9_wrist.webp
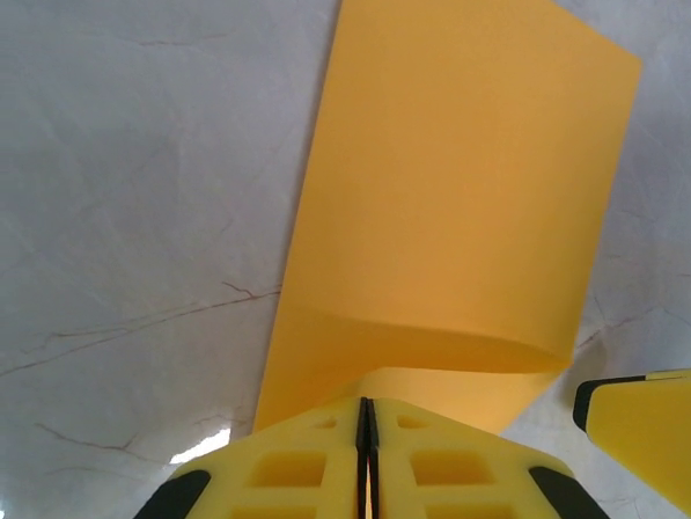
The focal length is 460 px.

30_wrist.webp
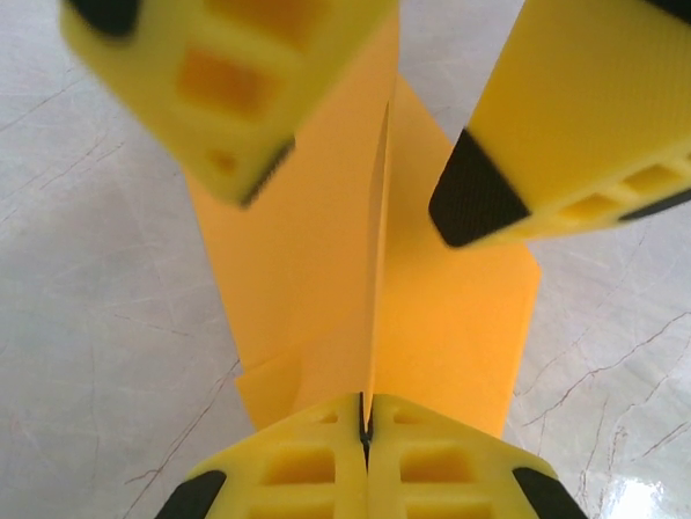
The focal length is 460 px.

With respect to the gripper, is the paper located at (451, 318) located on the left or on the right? right
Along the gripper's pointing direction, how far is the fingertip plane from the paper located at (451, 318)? 4.5 cm along the approach axis.
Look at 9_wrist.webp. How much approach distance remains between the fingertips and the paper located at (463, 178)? 5.1 cm along the approach axis.
